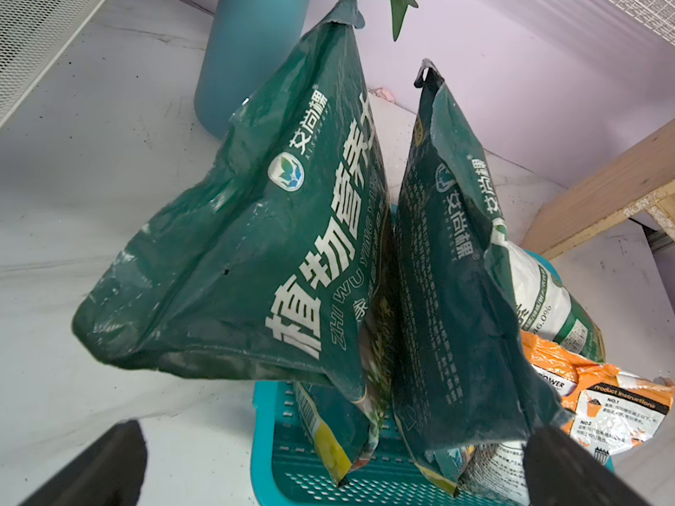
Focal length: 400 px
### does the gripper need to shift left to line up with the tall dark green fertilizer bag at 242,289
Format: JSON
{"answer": true}

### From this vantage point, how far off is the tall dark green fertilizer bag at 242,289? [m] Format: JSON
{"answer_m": 0.151}

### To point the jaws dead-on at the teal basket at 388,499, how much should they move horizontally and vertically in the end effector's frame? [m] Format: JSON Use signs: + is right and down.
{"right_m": 0.032, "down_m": 0.217}

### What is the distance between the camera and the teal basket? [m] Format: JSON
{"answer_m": 0.295}

